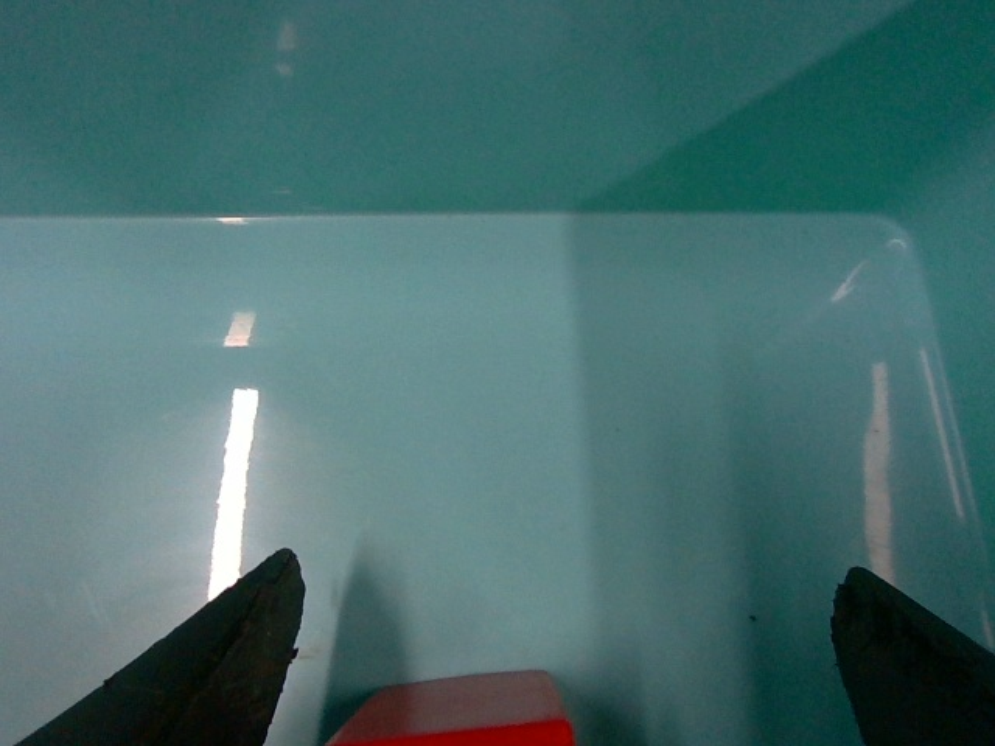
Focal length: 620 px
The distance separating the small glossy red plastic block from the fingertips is 1.4in.
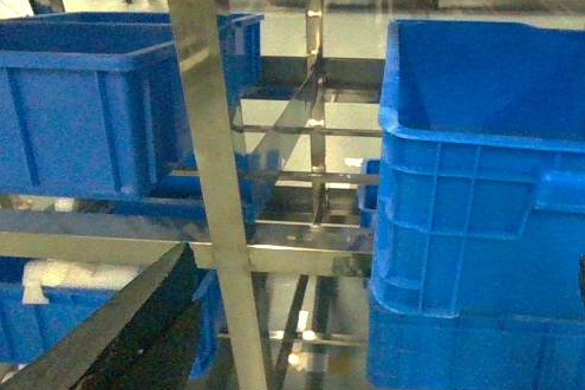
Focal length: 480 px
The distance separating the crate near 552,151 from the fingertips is 9.7in.
